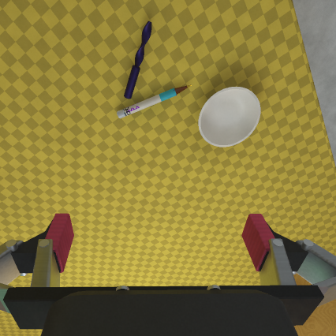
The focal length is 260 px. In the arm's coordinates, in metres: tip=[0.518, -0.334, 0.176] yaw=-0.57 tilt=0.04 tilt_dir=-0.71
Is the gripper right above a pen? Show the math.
Pen: at (151, 102)
Going straight down, the gripper lands at: (142, 93)
Offset right in the picture ~ 0.011 m
Offset up in the picture ~ -0.007 m
Picture right, in the arm's axes = (cos(yaw), sin(yaw)) = (cos(-0.57), sin(-0.57)) = (0.842, -0.540)
Picture up, in the arm's axes = (-sin(yaw), cos(yaw)) = (0.540, 0.842)
Move = offset right * picture right + offset up * picture up = 0.011 * (0.842, -0.540) + (-0.007) * (0.540, 0.842) = (0.005, -0.012) m
New position = tip + move = (0.518, -0.334) + (0.005, -0.012) = (0.523, -0.346) m
Length of the move = sqrt(0.005**2 + (-0.012)**2) = 0.013 m
Lined up (within 0.02 m)? 0.013 < 0.02, so yes
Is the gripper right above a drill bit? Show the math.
Drill bit: at (138, 61)
Going straight down, the gripper lands at: (142, 93)
Offset right in the picture ~ -0.006 m
Offset up in the picture ~ 0.040 m
Picture right, in the arm's axes = (cos(yaw), sin(yaw)) = (cos(-0.57), sin(-0.57)) = (0.842, -0.540)
Picture up, in the arm's axes = (-sin(yaw), cos(yaw)) = (0.540, 0.842)
Move = offset right * picture right + offset up * picture up = -0.006 * (0.842, -0.540) + 0.040 * (0.540, 0.842) = (0.017, 0.037) m
New position = tip + move = (0.518, -0.334) + (0.017, 0.037) = (0.535, -0.297) m
Length of the move = sqrt(0.017**2 + 0.037**2) = 0.041 m
Lined up (within 0.02 m)? 0.041 >= 0.02, so no
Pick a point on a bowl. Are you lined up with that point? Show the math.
Bowl: at (229, 117)
Going straight down, the gripper lands at: (142, 93)
Offset right in the picture ~ 0.126 m
Offset up in the picture ~ -0.031 m
Picture right, in the arm's axes = (cos(yaw), sin(yaw)) = (cos(-0.57), sin(-0.57)) = (0.842, -0.540)
Picture up, in the arm's axes = (-sin(yaw), cos(yaw)) = (0.540, 0.842)
Move = offset right * picture right + offset up * picture up = 0.126 * (0.842, -0.540) + (-0.031) * (0.540, 0.842) = (0.089, -0.094) m
New position = tip + move = (0.518, -0.334) + (0.089, -0.094) = (0.607, -0.428) m
Length of the move = sqrt(0.089**2 + (-0.094)**2) = 0.129 m
Lined up (within 0.02 m)? 0.129 >= 0.02, so no
